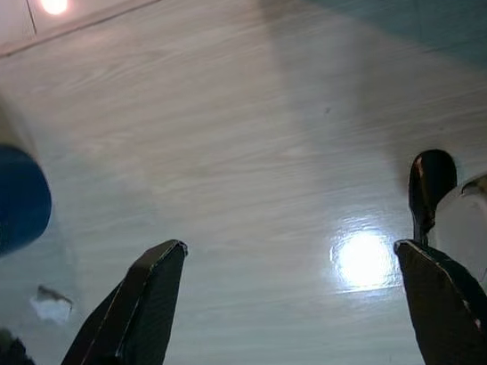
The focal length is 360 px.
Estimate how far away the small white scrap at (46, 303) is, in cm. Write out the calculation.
Real size ≈ 8.6 cm
Opposite edges: (33, 297), (69, 315)
Size in the image = √((69 - 33)² + (315 - 297)²) = 40 px
Distance from the camera = focal length × real size / size in the image = 360 × 8.6 / 40 = 77.4 cm
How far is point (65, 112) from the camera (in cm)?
68.3
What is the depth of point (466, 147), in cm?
57.8
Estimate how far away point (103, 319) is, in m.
0.071
